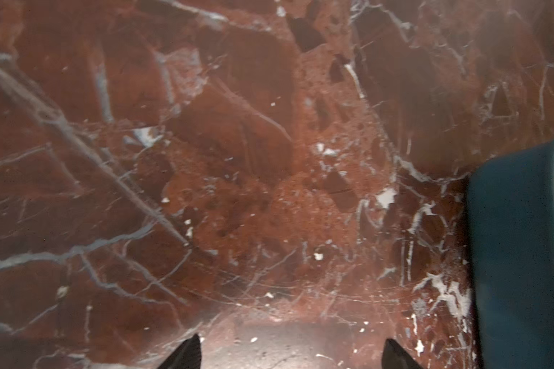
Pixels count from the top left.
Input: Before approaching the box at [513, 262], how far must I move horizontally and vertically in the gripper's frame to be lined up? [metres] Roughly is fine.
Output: right 0.18 and down 0.03
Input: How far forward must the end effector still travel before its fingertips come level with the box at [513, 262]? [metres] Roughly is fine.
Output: 0.10
